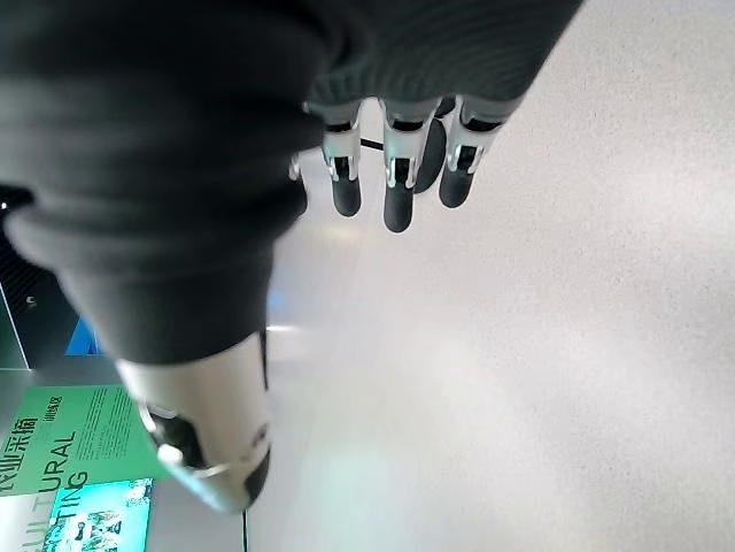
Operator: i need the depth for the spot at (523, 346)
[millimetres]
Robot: Roughly 603mm from the viewpoint.
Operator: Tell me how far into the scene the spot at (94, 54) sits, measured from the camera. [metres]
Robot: 0.098m or so.
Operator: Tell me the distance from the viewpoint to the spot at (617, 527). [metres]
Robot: About 0.465m.
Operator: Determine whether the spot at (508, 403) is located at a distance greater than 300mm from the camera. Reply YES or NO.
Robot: YES
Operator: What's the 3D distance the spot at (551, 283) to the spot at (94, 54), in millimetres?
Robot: Close to 606mm.
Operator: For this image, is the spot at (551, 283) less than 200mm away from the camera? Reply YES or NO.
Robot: NO
